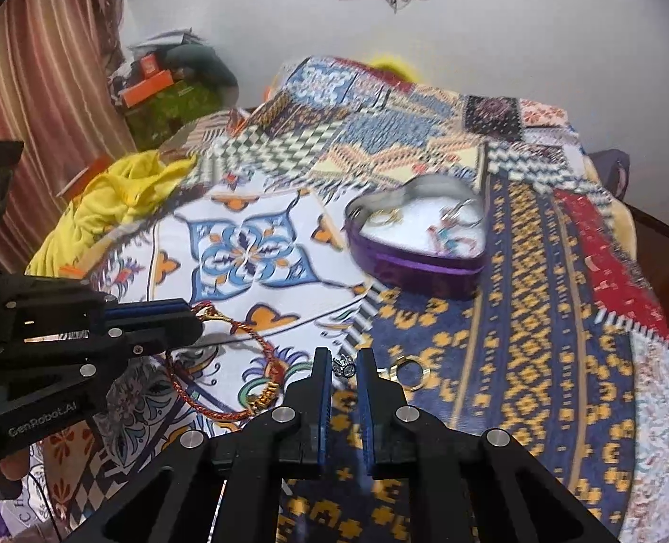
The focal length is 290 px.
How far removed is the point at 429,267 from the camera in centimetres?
16.2

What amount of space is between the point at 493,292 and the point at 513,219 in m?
0.084

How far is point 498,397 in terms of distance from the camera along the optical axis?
0.391ft

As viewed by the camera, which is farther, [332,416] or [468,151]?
[468,151]

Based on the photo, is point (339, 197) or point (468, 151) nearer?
point (339, 197)

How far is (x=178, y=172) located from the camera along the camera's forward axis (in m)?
0.524

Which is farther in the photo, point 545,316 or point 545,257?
point 545,257

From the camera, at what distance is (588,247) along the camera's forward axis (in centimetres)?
17.4

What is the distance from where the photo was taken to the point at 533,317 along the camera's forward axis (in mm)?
147

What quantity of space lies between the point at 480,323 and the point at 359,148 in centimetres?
22.9

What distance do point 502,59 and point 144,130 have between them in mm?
1872

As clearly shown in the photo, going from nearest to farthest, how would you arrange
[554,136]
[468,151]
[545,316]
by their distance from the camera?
1. [545,316]
2. [468,151]
3. [554,136]

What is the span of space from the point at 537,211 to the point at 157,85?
65.18 inches

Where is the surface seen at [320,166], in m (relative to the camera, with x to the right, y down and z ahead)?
(-0.015, -0.111, 0.297)

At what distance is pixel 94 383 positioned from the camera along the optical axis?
7.2 centimetres

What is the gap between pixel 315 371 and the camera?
9.9 centimetres

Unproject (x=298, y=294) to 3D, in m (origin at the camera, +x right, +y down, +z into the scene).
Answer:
(-0.024, 0.015, 0.192)

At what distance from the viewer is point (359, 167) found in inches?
10.89

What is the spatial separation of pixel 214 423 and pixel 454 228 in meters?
0.187

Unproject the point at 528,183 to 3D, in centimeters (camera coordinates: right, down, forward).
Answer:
(20.0, -9.4, 24.7)

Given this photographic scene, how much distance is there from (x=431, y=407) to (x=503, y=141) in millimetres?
595

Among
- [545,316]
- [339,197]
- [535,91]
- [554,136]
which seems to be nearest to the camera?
[545,316]

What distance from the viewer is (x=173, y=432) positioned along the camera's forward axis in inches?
4.67
